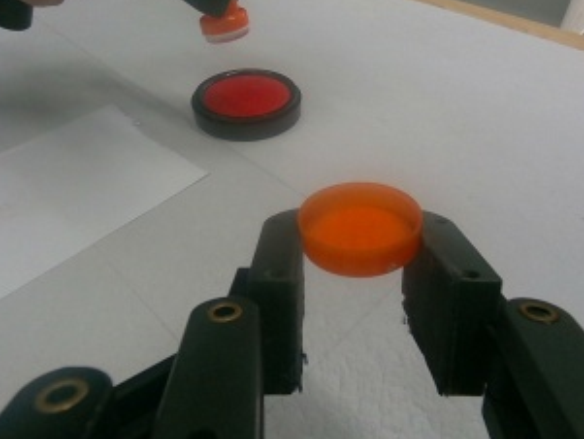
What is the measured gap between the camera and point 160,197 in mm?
221

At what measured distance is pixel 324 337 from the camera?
0.528ft

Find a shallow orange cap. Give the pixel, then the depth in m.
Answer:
(359,226), 0.100 m

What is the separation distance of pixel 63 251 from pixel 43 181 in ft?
0.19

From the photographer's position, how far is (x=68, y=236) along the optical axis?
0.20 meters

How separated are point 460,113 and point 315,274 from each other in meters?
0.16

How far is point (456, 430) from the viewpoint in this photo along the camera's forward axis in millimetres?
135

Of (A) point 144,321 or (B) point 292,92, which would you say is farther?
(B) point 292,92

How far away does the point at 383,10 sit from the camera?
40.5cm

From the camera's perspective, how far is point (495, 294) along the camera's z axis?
0.226 ft

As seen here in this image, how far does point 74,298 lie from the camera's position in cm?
17.8

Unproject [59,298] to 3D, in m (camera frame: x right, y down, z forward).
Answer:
(-0.095, 0.032, 0.179)

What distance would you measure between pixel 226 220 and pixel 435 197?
107mm

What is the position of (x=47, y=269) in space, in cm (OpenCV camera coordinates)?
(-10.6, 2.2, 19.0)

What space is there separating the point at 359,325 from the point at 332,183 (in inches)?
3.40

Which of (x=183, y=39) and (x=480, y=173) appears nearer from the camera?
(x=480, y=173)

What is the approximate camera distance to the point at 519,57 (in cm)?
32.9

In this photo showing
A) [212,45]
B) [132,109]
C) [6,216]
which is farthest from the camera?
[212,45]
